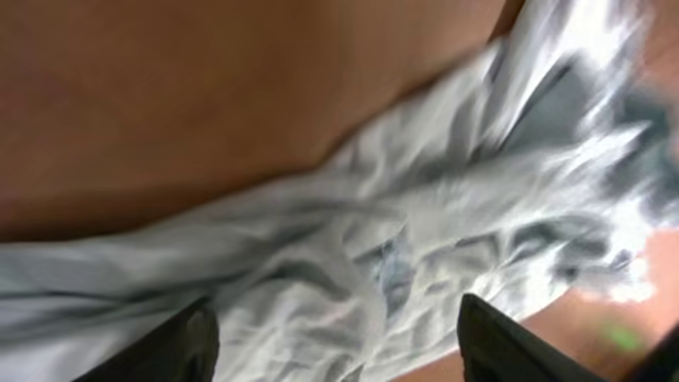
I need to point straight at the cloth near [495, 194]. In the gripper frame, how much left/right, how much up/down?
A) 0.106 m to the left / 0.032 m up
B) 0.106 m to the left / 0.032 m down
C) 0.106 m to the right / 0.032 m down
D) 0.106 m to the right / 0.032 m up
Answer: C
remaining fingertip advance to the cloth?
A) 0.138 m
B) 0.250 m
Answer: A
